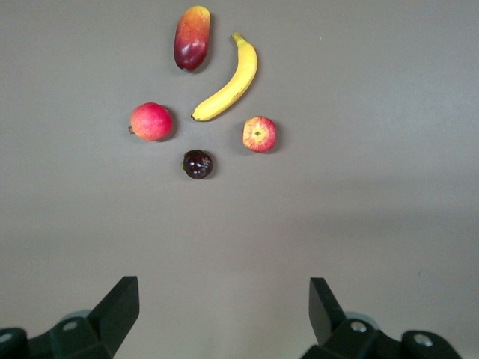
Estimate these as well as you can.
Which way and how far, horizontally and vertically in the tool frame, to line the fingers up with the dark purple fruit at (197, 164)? 7.8 cm to the left / 6.3 cm up.
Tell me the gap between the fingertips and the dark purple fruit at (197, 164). 42.5 cm.
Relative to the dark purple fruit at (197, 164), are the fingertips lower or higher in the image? Lower.
